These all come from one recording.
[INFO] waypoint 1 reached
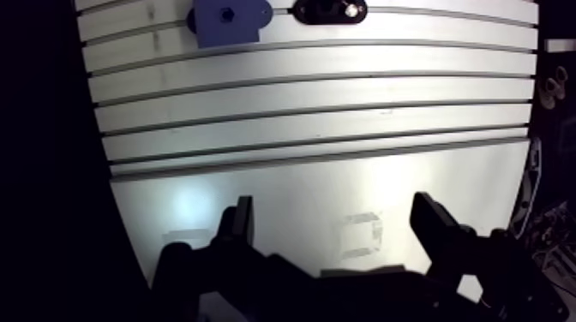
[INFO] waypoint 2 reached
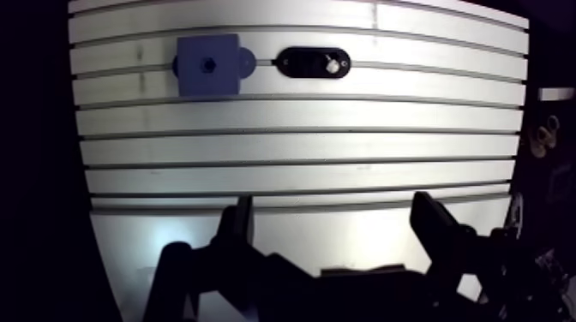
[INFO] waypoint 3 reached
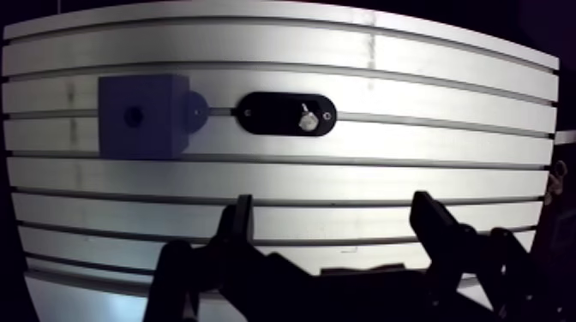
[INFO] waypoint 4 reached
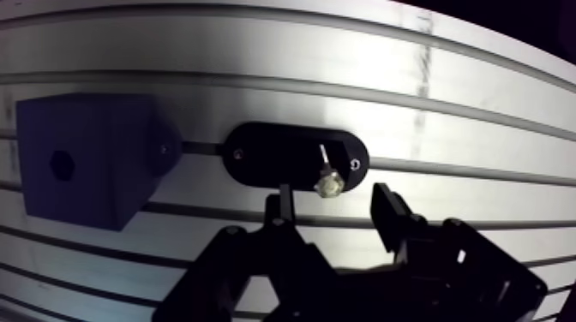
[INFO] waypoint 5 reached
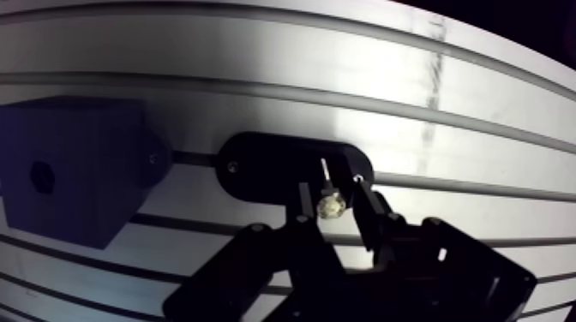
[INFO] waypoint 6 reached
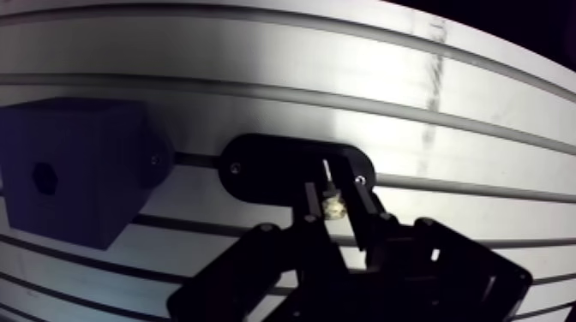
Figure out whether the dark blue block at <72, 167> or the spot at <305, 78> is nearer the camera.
the dark blue block at <72, 167>
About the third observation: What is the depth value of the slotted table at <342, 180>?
0.367m
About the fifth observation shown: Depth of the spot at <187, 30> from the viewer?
0.195m
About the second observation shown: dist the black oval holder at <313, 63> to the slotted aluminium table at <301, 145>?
0.126m
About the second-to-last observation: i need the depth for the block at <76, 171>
0.144m
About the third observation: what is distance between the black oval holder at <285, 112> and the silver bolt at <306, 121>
0.045m
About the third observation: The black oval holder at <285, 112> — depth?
0.337m
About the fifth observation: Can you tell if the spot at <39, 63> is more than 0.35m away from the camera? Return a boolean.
false
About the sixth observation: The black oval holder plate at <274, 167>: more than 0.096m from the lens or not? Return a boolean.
true
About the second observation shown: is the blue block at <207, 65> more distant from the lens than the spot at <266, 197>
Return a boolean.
false
